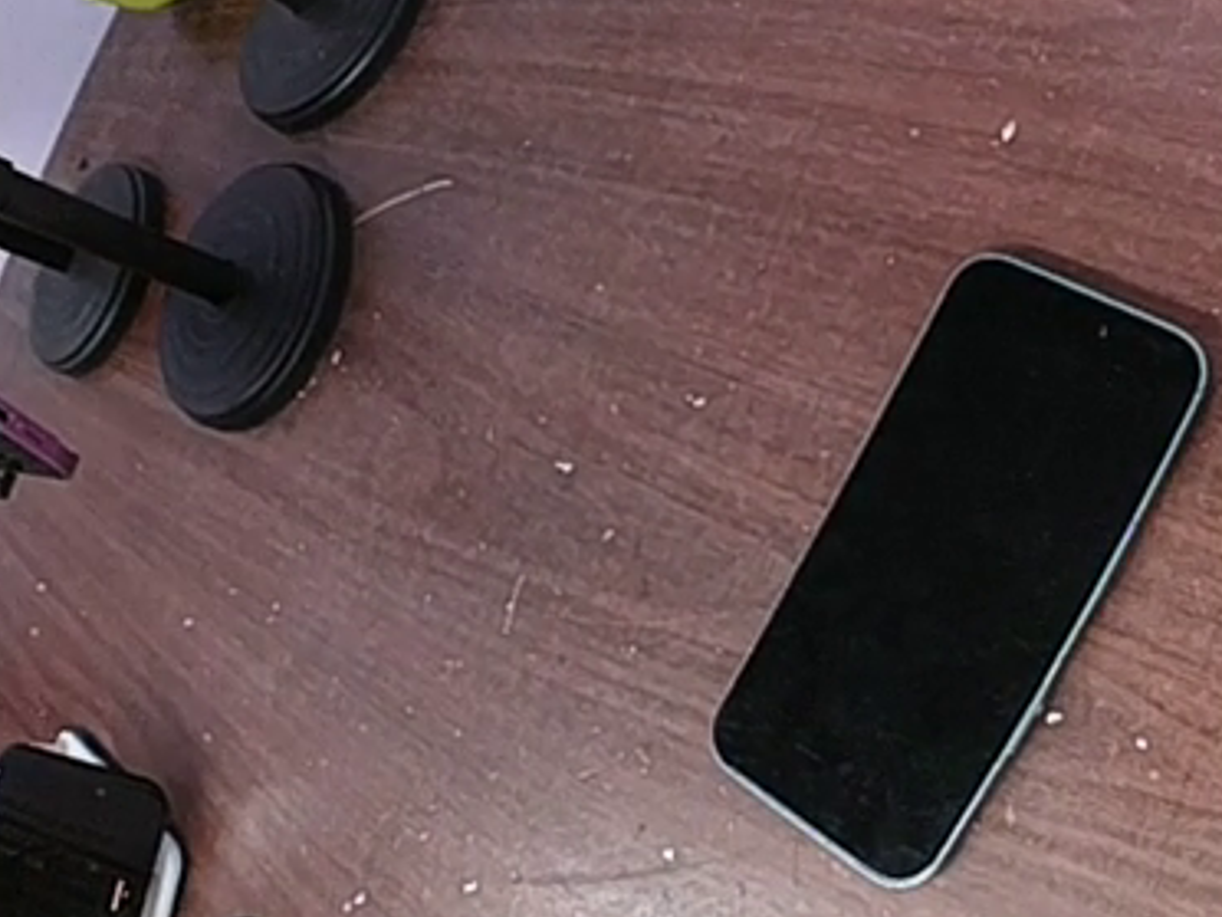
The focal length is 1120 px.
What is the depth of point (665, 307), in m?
0.326
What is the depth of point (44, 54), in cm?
61.7
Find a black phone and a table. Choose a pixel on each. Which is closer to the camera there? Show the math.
Black phone: pixel (964, 566), depth ≈ 25.6 cm
Table: pixel (675, 113), depth ≈ 34.5 cm
Comparison: 25.6 < 34.5
Closer: black phone
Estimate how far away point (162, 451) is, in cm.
43.6
